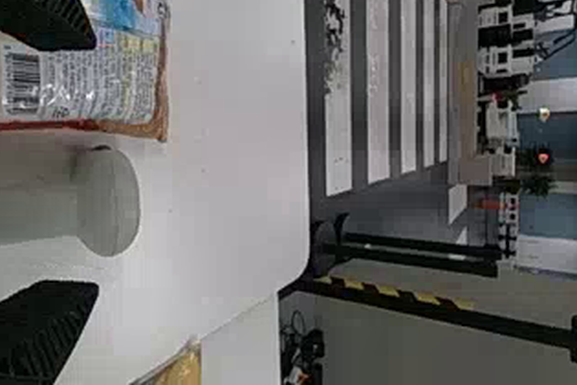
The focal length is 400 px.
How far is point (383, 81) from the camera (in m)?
3.261
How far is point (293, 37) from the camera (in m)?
0.534
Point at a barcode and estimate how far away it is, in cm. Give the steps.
Pixel: (21, 63)
Opposite edges: (21, 54), (21, 114)
Span in the image = 114 - 54 = 60 px
Real span ≈ 3.1 cm
Distance from the camera = focal length × real span / span in the image = 400 × 3.1 / 60 = 20.7 cm
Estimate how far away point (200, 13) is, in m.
0.386
